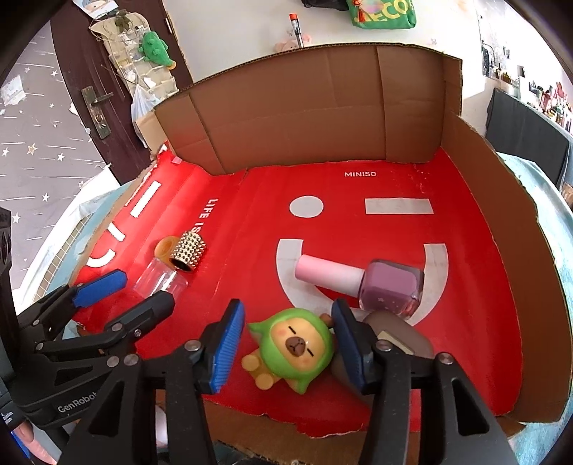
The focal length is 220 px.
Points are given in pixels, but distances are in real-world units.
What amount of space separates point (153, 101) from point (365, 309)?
106.4 cm

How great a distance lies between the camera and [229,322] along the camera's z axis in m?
0.094

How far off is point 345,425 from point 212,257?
167 mm

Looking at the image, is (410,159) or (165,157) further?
(165,157)

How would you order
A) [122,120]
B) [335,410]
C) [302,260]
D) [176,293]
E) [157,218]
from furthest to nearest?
1. [122,120]
2. [157,218]
3. [176,293]
4. [302,260]
5. [335,410]

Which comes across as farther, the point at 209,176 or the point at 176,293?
the point at 209,176

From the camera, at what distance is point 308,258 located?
0.138 metres

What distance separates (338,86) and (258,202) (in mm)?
148

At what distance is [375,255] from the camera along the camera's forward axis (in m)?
0.158

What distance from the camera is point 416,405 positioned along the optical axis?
8.3 centimetres

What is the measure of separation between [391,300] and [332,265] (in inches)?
1.63

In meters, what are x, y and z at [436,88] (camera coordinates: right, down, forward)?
(0.146, -0.157, 0.133)

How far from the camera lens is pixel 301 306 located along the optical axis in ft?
0.471

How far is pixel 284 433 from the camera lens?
7.9cm

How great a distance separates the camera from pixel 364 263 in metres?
0.156

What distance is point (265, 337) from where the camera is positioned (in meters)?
0.099

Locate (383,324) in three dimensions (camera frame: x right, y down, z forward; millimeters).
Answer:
(52, 41, 105)

